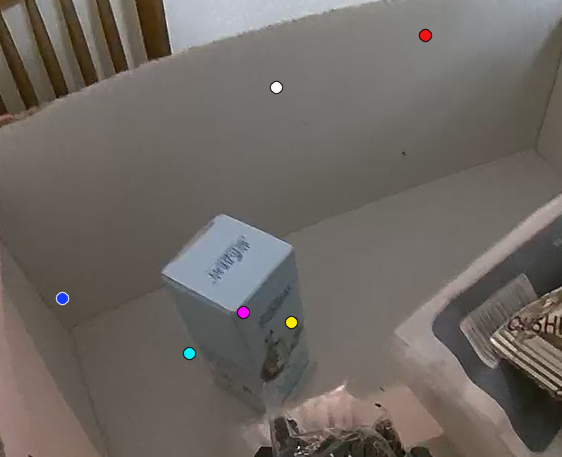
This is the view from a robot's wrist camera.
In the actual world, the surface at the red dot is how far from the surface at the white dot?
2.7 inches
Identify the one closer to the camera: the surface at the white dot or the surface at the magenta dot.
The surface at the magenta dot
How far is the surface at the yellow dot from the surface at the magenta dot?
1.3 inches
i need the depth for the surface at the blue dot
8.8 inches
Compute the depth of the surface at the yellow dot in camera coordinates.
7.2 inches
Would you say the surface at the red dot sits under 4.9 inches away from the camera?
No
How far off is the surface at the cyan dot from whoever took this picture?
9.0 inches
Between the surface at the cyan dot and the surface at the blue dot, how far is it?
2.4 inches
